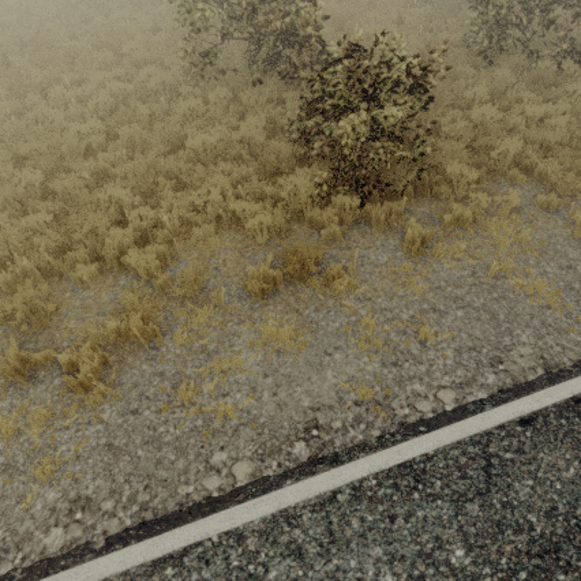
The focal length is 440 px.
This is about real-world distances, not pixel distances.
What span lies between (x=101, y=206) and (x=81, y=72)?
5.78 metres

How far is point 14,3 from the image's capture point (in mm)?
13524

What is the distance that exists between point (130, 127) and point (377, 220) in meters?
5.58

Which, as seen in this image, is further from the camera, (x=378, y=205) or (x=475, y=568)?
(x=378, y=205)

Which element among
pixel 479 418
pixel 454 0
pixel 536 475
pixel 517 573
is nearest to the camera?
pixel 517 573

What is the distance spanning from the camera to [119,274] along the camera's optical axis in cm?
636

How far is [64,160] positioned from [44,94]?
109 inches

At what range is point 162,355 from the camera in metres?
5.41

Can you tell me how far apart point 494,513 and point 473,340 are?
6.59 feet

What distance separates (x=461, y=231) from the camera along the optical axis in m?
6.74

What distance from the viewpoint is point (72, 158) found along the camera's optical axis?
8188 mm

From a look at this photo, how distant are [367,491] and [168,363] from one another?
2634 mm

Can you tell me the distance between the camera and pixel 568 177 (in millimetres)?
6972

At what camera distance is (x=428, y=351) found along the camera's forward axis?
17.6 ft

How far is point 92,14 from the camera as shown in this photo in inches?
510

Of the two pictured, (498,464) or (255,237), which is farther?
(255,237)

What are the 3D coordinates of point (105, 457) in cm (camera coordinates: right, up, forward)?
(-188, -168, 466)

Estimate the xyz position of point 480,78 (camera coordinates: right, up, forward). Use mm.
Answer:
(4480, 5003, 9765)

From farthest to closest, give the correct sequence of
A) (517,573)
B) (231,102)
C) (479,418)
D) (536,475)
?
1. (231,102)
2. (479,418)
3. (536,475)
4. (517,573)

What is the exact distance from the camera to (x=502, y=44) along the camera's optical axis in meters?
10.6

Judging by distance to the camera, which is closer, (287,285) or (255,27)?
(287,285)

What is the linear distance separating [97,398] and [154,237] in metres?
2.90

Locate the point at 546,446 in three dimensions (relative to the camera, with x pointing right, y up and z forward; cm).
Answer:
(254, -152, 444)
